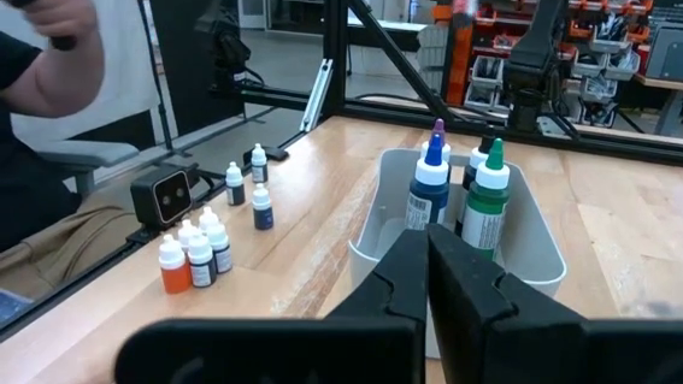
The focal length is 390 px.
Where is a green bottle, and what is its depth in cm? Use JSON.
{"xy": [486, 204], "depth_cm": 33.2}
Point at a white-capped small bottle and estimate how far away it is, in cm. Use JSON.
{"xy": [234, 179], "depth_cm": 42.6}
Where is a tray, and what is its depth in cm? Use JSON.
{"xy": [528, 255], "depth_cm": 30.3}
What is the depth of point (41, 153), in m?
0.65
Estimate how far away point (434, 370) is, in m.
0.26
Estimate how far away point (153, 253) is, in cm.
34.9
